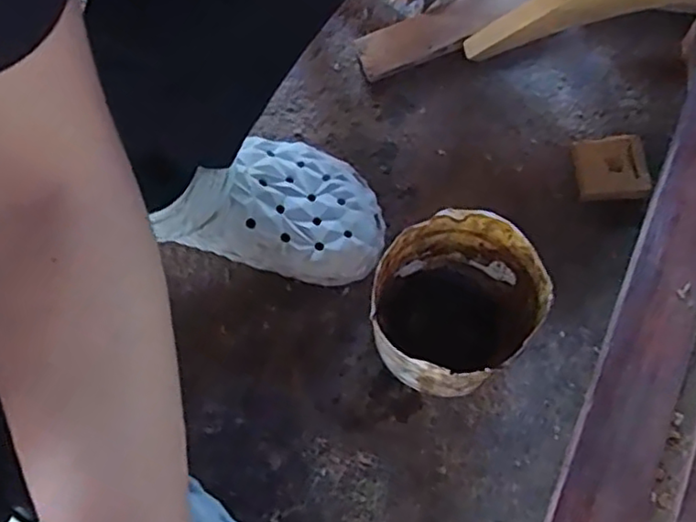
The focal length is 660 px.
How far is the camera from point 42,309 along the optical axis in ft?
0.90

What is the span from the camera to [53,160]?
259mm

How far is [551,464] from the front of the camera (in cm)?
50.9

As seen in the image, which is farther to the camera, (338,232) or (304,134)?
(304,134)

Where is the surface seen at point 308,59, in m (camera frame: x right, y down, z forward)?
(-0.039, -0.200, 0.655)

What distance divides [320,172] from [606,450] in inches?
11.99

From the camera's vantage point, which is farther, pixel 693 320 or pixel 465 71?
pixel 465 71

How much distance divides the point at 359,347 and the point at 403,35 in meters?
0.32

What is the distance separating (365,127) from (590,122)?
215 millimetres

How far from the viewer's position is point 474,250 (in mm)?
521

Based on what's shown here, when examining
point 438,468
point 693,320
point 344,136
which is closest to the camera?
point 693,320

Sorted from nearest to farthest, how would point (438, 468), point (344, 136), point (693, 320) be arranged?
point (693, 320) → point (438, 468) → point (344, 136)

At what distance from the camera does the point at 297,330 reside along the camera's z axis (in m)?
0.56

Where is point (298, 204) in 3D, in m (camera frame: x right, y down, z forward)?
(-0.040, -0.046, 0.534)

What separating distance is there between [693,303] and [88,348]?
0.40 m

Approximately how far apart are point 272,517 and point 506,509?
0.593ft

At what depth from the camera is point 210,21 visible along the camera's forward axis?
0.73 m

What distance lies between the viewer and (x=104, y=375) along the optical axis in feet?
0.91

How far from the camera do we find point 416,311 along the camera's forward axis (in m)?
0.56

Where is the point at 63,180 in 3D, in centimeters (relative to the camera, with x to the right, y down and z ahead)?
(-11.2, -3.2, 26.4)

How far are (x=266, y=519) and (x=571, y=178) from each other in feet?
1.29

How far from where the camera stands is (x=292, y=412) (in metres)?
0.54

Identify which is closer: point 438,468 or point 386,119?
point 438,468
